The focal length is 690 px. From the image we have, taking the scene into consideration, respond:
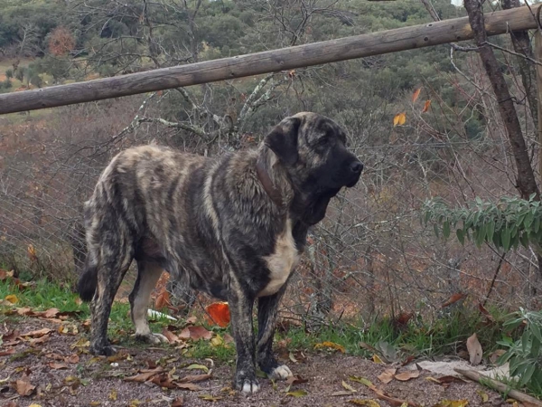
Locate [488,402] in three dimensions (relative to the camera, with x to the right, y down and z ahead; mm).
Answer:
(1322, 1206, 4199)

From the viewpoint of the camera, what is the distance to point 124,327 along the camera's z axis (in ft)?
19.8

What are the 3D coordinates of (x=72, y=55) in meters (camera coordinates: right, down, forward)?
(-3.58, -2.66, 12.45)

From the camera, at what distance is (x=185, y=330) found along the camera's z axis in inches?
232

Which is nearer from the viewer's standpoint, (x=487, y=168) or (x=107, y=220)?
(x=107, y=220)

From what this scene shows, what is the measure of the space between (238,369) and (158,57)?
7969 millimetres

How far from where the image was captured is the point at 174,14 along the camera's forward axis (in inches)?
499

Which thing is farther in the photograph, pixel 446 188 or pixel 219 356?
pixel 446 188

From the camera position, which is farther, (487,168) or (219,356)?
(487,168)

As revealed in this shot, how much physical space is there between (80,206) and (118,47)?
5.62 meters

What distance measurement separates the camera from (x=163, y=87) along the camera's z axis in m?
5.23

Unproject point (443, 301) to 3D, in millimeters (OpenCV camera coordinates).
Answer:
(1386, 789, 5559)

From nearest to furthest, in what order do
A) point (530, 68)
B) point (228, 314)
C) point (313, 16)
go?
1. point (530, 68)
2. point (228, 314)
3. point (313, 16)

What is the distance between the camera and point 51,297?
23.0ft

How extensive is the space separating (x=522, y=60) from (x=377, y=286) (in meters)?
2.24

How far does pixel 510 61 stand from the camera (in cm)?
585

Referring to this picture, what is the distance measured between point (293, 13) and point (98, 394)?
28.1 ft

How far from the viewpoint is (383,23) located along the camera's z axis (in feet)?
52.3

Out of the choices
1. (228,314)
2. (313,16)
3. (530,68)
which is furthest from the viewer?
(313,16)

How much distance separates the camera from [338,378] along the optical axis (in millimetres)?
4703

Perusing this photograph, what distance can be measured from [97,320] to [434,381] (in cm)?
255

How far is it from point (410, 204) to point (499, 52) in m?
2.72

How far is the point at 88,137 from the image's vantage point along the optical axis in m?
13.3
